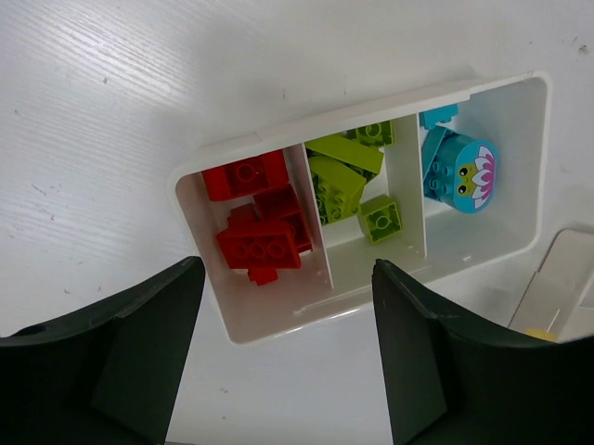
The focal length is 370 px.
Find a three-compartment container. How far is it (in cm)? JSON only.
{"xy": [442, 241], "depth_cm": 33.1}
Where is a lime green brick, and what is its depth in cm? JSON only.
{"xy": [380, 222], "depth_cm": 33.7}
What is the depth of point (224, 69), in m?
0.277
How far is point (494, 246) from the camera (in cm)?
30.8
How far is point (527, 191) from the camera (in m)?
0.288
